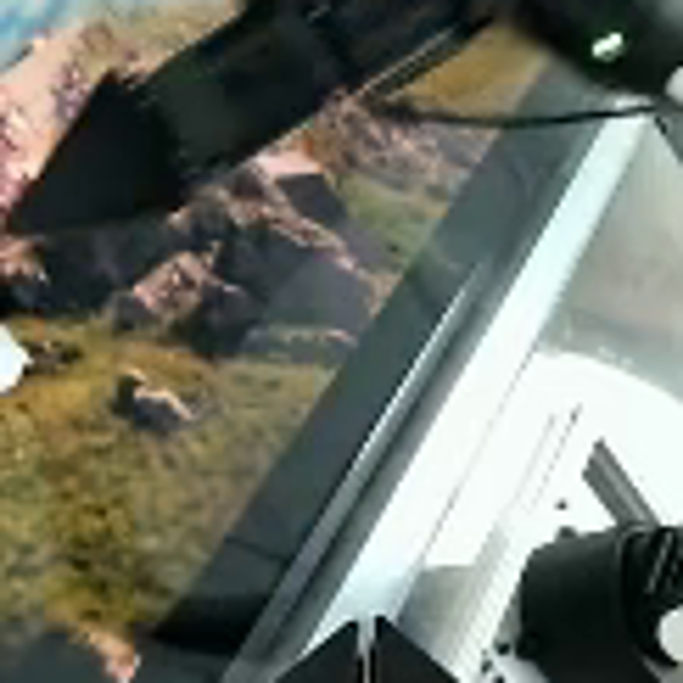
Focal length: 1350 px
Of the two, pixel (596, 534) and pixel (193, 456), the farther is pixel (596, 534).
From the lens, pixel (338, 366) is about 31.3 inches away.
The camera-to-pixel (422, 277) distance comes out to 34.8 inches.
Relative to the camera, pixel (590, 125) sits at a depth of 43.5 inches.
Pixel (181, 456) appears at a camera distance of 27.0 inches.
